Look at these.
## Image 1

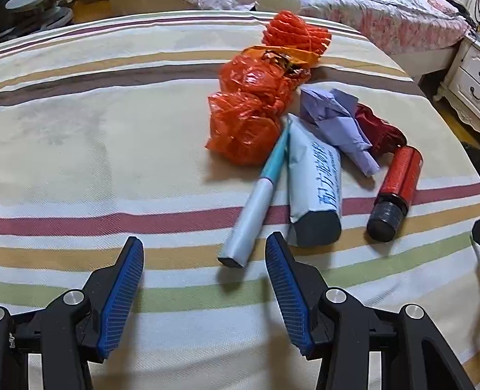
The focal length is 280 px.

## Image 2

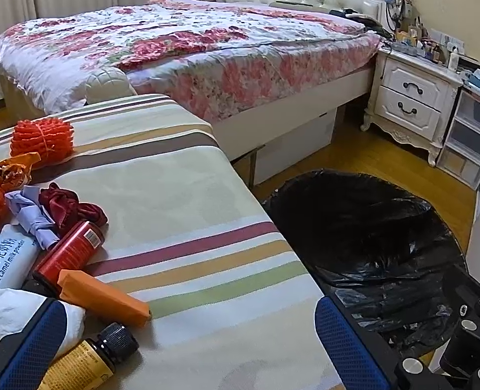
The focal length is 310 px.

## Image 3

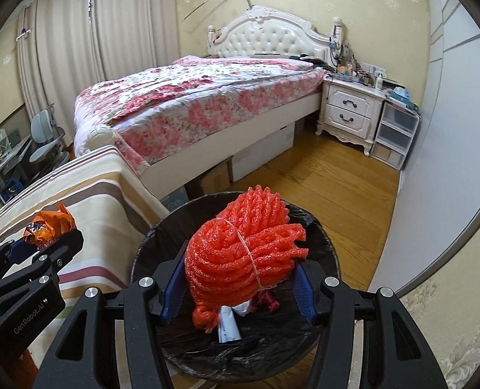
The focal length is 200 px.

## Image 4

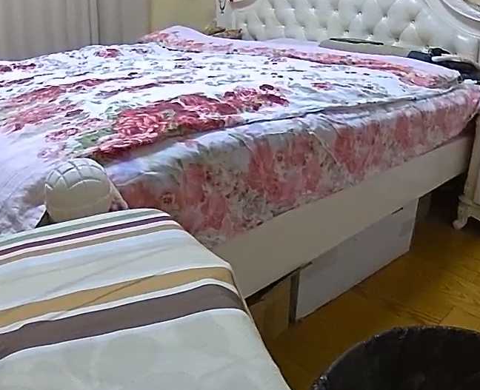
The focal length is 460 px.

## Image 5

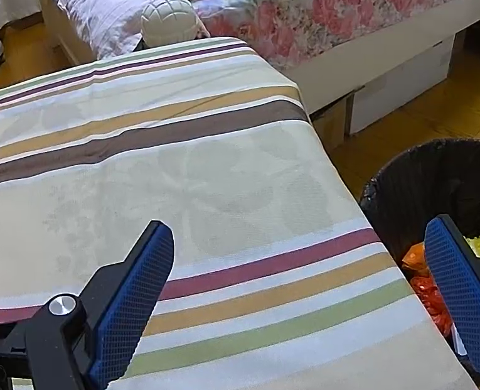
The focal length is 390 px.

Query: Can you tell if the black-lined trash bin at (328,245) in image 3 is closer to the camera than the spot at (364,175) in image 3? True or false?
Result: true
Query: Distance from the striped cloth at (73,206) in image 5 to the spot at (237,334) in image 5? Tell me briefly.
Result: Close to 15.1 cm.
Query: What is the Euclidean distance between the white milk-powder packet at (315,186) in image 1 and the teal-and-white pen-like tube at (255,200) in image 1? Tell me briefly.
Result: Around 3.0 cm, point to point.
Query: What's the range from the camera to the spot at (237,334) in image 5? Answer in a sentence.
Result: The depth is 19.3 cm.
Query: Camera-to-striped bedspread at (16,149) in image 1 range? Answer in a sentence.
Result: I'd estimate 15.5 cm.
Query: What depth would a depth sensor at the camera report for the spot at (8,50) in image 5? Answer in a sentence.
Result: It's 205.8 cm away.
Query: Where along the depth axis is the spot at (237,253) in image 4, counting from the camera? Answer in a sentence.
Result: The depth is 89.1 cm.
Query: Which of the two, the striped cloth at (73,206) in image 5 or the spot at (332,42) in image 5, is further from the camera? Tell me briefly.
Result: Farther: the spot at (332,42) in image 5
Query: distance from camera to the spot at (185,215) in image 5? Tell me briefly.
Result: About 25.2 cm from the camera.
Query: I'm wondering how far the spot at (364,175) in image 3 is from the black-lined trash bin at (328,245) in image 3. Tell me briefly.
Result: Close to 126.1 cm.
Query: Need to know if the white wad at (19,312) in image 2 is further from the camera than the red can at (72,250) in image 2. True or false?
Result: false
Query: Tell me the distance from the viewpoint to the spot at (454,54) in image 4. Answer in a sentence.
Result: The depth is 194.0 cm.
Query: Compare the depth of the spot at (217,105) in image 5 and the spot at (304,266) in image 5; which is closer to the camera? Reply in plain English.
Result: The spot at (304,266) in image 5, by the look of it.
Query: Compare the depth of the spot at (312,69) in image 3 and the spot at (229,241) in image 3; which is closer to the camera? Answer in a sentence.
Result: It looks like the spot at (229,241) in image 3 is nearer.
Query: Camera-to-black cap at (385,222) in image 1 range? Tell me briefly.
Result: About 13.9 cm from the camera.
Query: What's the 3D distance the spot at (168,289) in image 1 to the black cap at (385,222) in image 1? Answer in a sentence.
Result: My estimate is 11.7 cm.
